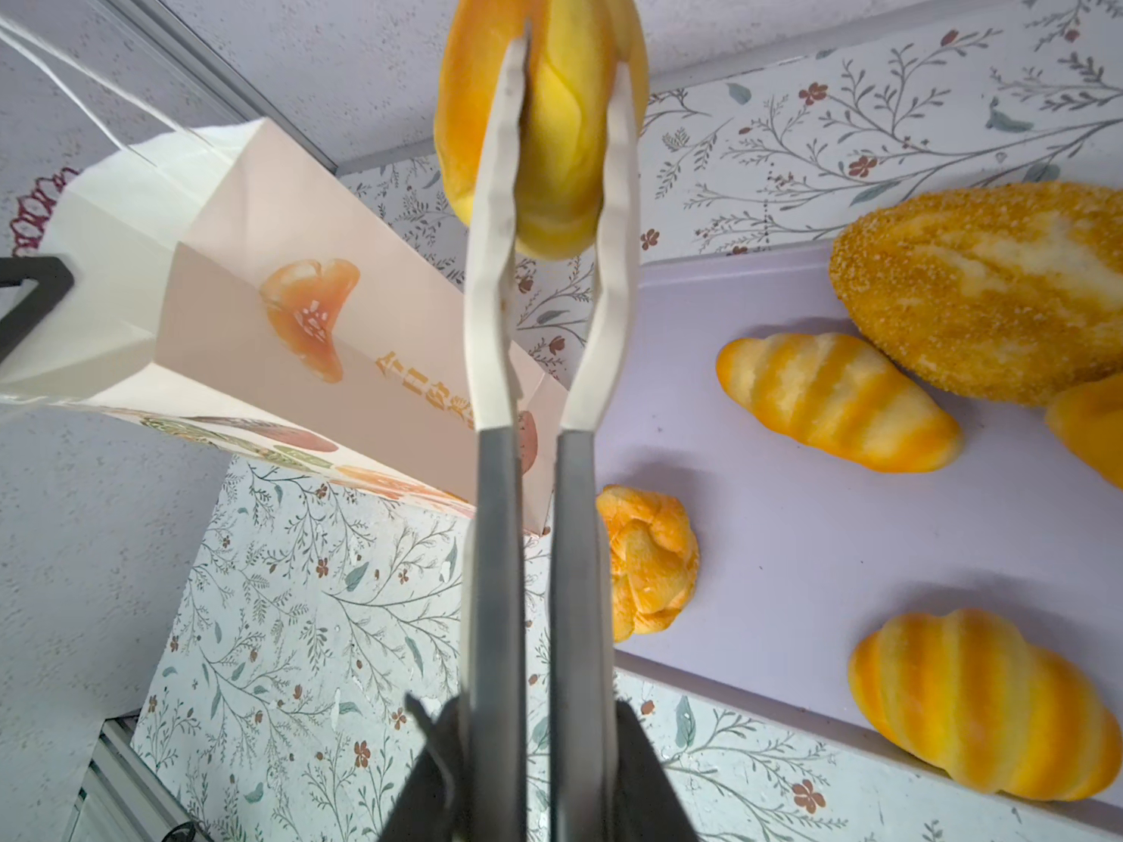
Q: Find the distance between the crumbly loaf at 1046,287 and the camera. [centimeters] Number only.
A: 22.1
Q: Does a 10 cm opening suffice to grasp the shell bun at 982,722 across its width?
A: yes
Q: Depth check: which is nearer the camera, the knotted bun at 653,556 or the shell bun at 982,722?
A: shell bun
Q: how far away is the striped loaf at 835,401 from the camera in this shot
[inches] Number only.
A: 10.8
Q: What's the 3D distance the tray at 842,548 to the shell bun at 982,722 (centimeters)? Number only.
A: 9.6
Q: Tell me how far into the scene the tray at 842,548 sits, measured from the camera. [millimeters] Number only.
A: 284
